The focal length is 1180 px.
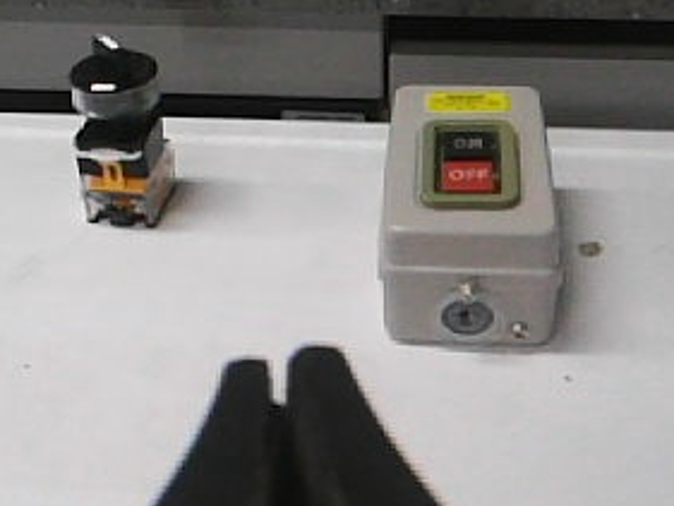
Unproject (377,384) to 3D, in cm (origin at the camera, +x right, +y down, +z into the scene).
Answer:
(1.3, 4.3, 39.9)

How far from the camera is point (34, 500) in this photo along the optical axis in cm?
36.3

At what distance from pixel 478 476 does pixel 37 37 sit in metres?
0.300

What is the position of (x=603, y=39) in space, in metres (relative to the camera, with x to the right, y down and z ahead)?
(0.115, -0.092, 0.511)

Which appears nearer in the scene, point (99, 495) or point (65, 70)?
point (99, 495)

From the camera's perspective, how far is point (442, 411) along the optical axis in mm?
389

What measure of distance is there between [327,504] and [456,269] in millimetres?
307

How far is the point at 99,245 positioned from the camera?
1.532ft

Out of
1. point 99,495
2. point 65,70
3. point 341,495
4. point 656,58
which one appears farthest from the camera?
point 65,70

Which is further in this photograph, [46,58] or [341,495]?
[46,58]

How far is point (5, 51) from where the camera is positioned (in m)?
0.545

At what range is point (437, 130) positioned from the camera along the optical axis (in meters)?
0.429

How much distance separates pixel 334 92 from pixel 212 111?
59mm

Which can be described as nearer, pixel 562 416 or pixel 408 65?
pixel 562 416

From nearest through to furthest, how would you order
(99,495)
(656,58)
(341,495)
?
(341,495) < (99,495) < (656,58)

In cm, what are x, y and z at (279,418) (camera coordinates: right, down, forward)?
(-0.5, 1.3, 9.9)

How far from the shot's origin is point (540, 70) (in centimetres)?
52.3

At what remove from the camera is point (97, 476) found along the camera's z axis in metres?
0.371

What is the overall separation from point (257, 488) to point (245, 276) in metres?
0.362

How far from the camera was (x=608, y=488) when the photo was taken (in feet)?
1.188

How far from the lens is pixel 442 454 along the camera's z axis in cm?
37.4

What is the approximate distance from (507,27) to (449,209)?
152 mm

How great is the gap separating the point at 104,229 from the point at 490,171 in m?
0.164
